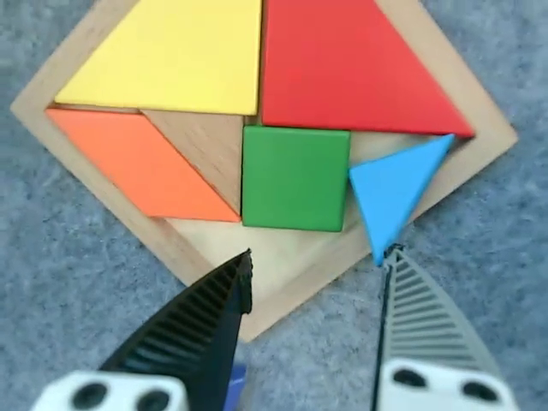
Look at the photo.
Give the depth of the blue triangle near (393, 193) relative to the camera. 0.125 m.
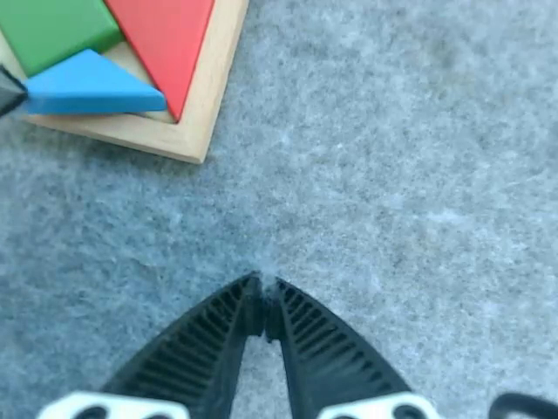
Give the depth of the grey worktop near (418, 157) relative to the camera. 0.143 m.
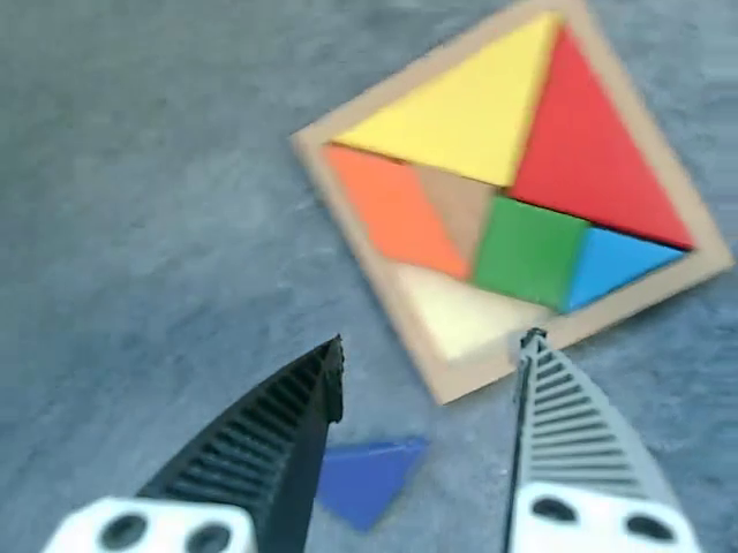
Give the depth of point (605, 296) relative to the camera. 0.196 m.
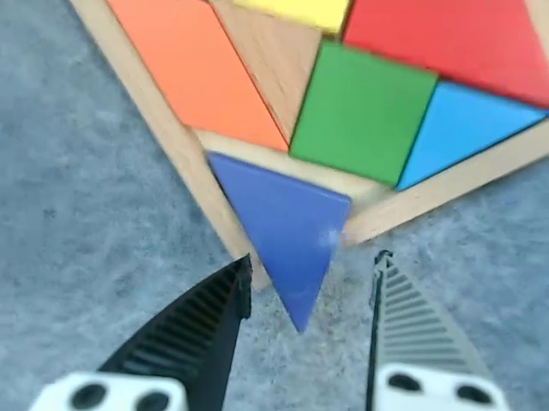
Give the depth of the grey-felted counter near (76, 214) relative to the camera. 0.138 m.
